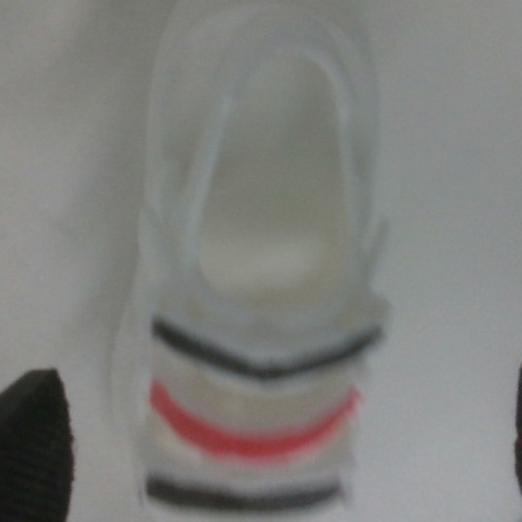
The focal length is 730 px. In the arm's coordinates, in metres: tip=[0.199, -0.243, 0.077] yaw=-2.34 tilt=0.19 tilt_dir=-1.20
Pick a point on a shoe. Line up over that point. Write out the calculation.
Shoe: at (264, 244)
Where the gripper would land: (300, 391)
Offset right in the image ≈ -0.003 m
Offset up in the image ≈ 0.021 m
Image right, in the arm's axes = (cos(yaw), sin(yaw)) = (cos(-2.34), sin(-2.34)) = (-0.696, -0.718)
Image up, in the arm's axes = (-sin(yaw), cos(yaw)) = (0.718, -0.696)
Move = offset right * image right + offset up * image up = -0.003 * (-0.696, -0.718) + 0.021 * (0.718, -0.696) = (0.017, -0.012) m
New position = tip + move = (0.199, -0.243) + (0.017, -0.012) = (0.216, -0.255) m
Length of the move = sqrt(0.017^2 + (-0.012)^2) = 0.021 m
Already lined up (within 0.02 m)? 0.021 >= 0.02, so no
